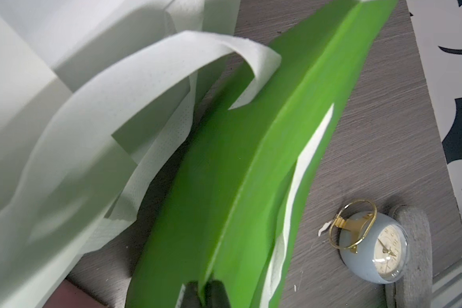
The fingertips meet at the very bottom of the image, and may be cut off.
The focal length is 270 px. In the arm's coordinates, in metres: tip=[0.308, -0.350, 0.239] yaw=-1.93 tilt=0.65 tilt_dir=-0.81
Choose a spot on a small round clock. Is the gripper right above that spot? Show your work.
Small round clock: pixel (371, 244)
Spot straight below the gripper: (200, 297)
Gap right in the image ≈ 0.291 m
Gap up in the image ≈ -0.040 m (measured parallel to the ground, though from here the point appears above the landing spot)
Image right, in the arm's axes = (cos(yaw), sin(yaw)) = (cos(-1.93), sin(-1.93)) = (-0.352, -0.936)
Image up, in the arm's axes = (-sin(yaw), cos(yaw)) = (0.936, -0.352)
Move = gap right × image right + gap up × image up = 0.291 × (-0.352, -0.936) + (-0.040) × (0.936, -0.352) = (-0.140, -0.258) m
New position = tip + move = (0.308, -0.350) + (-0.140, -0.258) = (0.168, -0.608) m
Length of the move = √((-0.140)² + (-0.258)²) = 0.294 m
Lined up (within 0.02 m)? 0.294 ≥ 0.02, so no
